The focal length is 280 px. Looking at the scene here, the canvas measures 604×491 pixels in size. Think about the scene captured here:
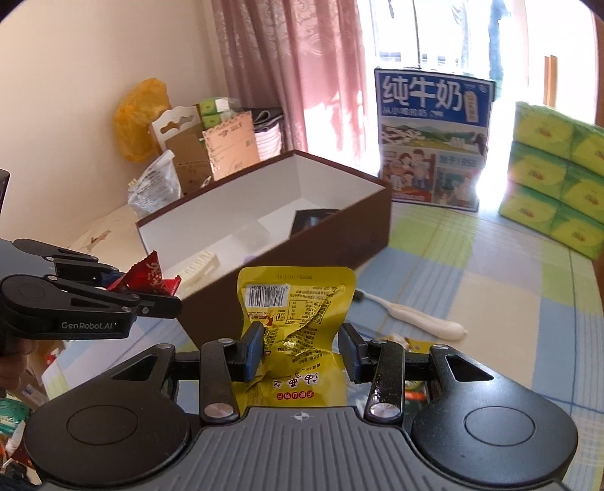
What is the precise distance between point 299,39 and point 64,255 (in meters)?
1.634

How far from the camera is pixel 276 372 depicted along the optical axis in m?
0.132

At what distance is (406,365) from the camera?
87 mm

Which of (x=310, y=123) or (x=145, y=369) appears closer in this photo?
(x=145, y=369)

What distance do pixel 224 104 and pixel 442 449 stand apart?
160.5 cm

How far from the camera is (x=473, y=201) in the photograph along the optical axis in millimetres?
502

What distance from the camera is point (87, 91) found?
104.5 centimetres

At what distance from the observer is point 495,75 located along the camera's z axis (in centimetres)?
119.9

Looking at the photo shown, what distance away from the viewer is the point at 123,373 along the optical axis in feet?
0.222

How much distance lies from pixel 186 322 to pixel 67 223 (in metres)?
1.614

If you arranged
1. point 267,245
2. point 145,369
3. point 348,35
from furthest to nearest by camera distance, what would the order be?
point 348,35 > point 267,245 > point 145,369

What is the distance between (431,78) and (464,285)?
0.356m

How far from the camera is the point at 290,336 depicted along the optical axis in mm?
144

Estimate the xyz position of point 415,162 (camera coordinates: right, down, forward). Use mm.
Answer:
(223, -193, 499)

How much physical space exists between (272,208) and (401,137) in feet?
0.991

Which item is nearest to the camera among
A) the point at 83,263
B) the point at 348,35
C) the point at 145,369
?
the point at 145,369

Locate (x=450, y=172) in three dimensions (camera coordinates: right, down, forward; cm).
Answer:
(29.5, -17.5, 48.4)

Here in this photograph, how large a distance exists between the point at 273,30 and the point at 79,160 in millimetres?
1366

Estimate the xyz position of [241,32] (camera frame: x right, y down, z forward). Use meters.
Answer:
(-0.406, -1.529, 1.397)

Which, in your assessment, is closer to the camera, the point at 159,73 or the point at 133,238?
the point at 133,238

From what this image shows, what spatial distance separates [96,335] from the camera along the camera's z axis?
0.414ft

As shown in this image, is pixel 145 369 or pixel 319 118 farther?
pixel 319 118

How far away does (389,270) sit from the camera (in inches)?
16.86
